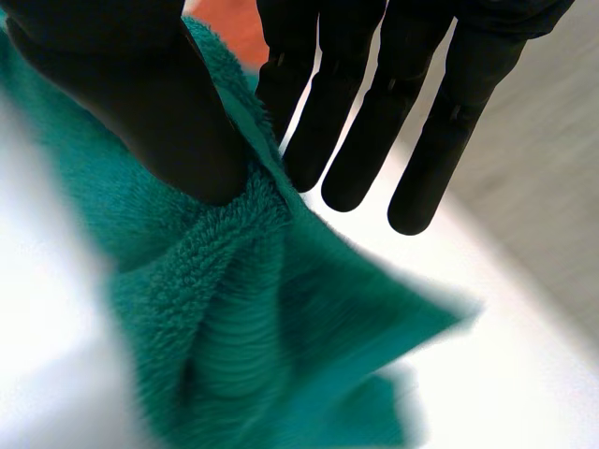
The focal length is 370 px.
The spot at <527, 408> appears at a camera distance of 13.6 in.
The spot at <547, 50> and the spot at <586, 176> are 7.3 in apart.
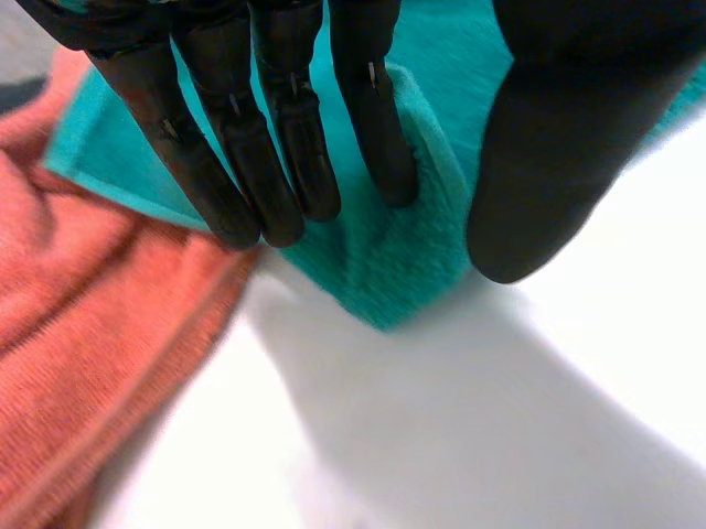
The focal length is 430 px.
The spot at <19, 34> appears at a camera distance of 18.9 in.
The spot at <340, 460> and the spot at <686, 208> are 5.7 in apart.
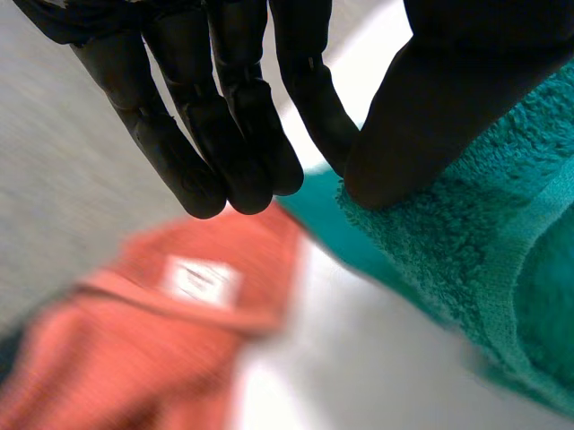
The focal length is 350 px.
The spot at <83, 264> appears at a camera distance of 21.7 in.
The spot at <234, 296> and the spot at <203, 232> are 3.9 in apart.
